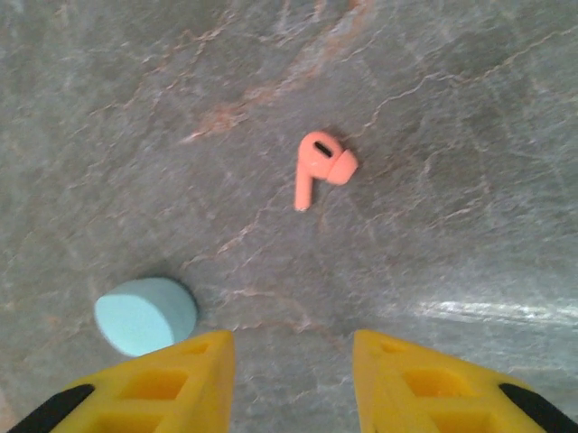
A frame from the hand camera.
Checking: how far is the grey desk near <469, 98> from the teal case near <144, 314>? approx. 17.3 centimeters
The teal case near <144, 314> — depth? approx. 18.0 centimeters
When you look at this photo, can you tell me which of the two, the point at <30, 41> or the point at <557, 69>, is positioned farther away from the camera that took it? the point at <30, 41>
